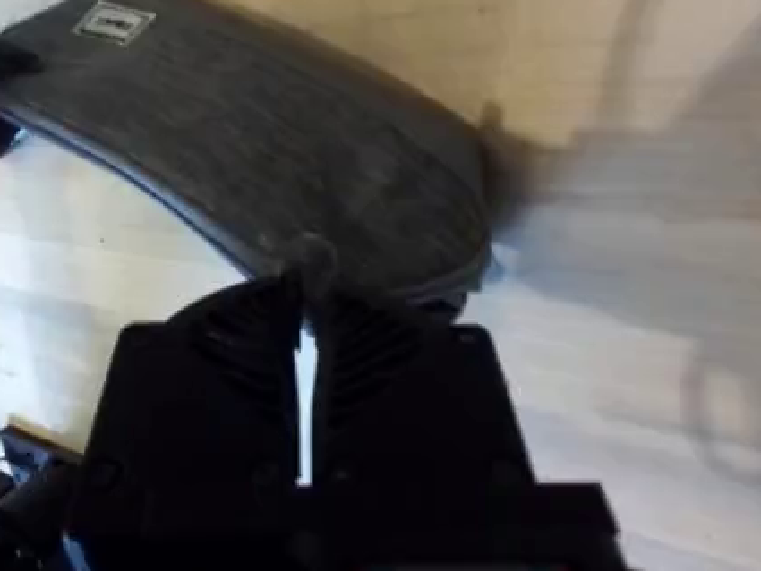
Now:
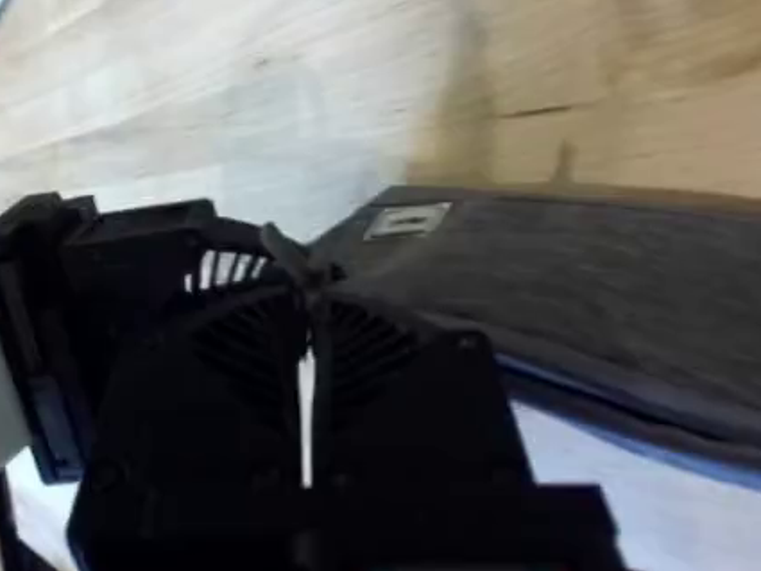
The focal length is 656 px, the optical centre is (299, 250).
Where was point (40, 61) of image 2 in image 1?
out of view
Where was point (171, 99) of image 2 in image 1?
out of view
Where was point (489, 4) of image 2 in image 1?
out of view
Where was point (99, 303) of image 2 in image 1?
out of view
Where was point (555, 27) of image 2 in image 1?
out of view
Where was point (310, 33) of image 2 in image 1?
out of view
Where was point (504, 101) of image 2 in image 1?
out of view
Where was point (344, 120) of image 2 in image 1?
out of view
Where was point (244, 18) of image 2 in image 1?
out of view
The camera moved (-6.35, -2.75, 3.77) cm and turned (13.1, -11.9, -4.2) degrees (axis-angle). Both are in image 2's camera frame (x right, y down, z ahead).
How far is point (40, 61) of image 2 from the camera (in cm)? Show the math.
Same point in image 1: out of view, so can't triangulate
Depth by eye ≈ 62.0 cm
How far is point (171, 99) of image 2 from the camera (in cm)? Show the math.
Same point in image 1: out of view, so can't triangulate
Depth by eye ≈ 47.8 cm
